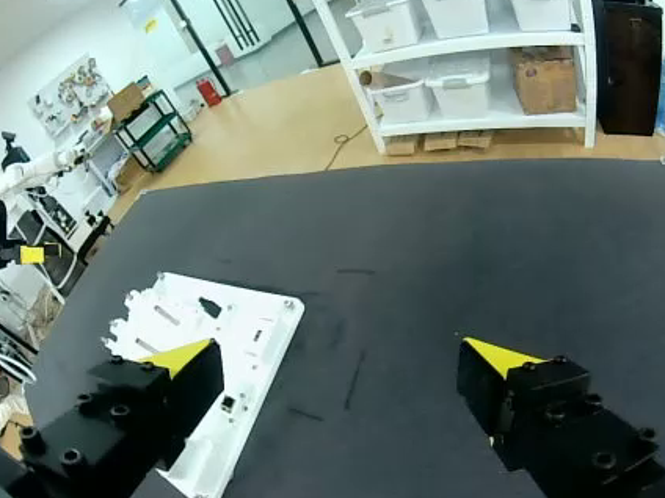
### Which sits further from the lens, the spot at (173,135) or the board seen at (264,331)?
The spot at (173,135).

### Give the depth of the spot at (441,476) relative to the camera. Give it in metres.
~0.200m.

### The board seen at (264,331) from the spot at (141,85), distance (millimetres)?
~3558mm.

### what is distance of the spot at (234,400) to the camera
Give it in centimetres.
~30.8cm.

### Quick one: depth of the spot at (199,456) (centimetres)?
~27.0cm.

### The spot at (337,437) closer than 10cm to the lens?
No.

